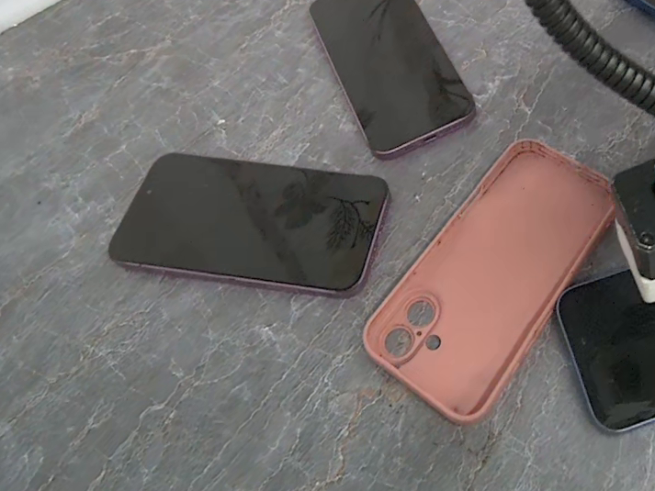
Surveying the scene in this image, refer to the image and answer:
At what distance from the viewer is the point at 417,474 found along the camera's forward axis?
291 mm

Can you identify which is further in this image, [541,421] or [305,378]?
[305,378]

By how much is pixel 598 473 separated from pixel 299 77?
11.87 inches

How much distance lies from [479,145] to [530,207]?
0.055 m

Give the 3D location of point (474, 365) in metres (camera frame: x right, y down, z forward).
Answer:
(0.073, 0.056, 0.303)

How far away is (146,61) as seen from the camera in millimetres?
486

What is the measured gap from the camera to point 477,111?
37.9cm

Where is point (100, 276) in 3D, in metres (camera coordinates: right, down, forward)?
(-0.115, 0.014, 0.403)

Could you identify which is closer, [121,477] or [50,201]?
[121,477]

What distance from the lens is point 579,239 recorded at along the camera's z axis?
315 millimetres

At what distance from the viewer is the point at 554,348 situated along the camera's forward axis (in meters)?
0.294

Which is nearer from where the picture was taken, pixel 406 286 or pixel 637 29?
pixel 406 286

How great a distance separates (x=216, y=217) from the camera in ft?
1.268

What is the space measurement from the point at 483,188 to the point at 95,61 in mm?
299

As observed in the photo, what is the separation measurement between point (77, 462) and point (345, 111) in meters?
0.222

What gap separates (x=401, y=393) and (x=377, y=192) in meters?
0.110

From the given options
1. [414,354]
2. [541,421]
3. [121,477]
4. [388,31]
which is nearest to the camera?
[541,421]

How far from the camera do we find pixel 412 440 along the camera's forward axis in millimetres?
299

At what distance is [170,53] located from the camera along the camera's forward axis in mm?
484

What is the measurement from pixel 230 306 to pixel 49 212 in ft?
0.458

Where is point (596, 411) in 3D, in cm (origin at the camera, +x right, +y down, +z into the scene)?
(12.2, 7.2, 26.5)

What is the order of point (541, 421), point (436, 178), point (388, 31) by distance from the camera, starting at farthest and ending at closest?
point (388, 31) > point (436, 178) > point (541, 421)

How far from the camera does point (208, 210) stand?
1.282 feet
